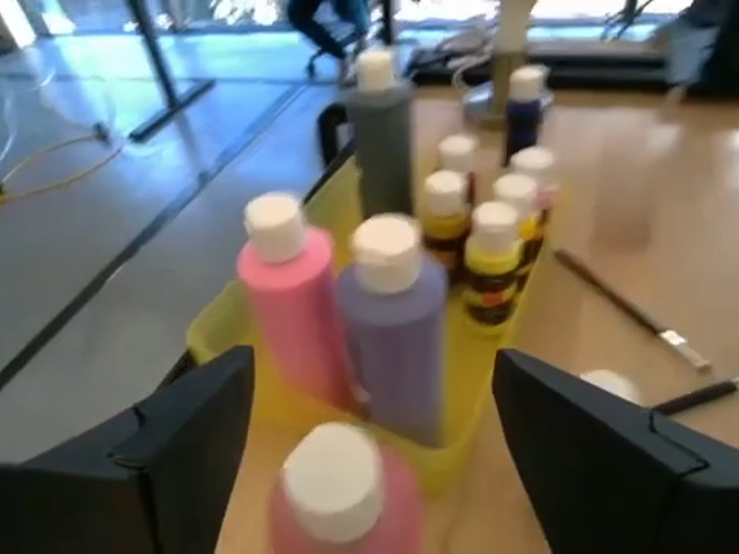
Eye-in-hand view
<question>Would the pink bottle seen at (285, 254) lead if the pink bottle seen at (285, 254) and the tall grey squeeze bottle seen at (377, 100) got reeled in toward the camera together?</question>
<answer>Yes</answer>
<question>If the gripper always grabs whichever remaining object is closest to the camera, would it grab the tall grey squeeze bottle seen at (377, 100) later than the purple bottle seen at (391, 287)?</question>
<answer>Yes</answer>
